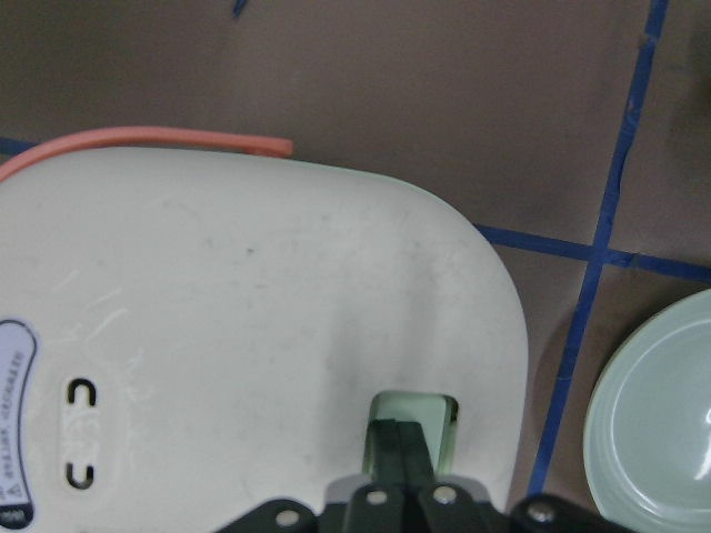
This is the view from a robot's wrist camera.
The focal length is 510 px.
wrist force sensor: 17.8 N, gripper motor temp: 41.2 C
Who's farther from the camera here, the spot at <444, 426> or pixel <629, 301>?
pixel <629, 301>
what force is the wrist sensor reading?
The wrist force sensor reads 17.8 N.
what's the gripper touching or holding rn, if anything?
Looks like the pale green tab on the white lid
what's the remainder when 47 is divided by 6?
The remainder is 5, since 6 times 7 is 42.
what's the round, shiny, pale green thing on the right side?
A dish, like a plate or shallow bowl
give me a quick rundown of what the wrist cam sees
A large white plastic lid-like object with rounded corners fills much of the view, with a reddish-orange strip along its upper edge and a label on the left. The black gripper is at the bottom, near a pale green tab. The surface below is brownish with blue lines crossing on it, and part of a round pale green dish shows at the right.
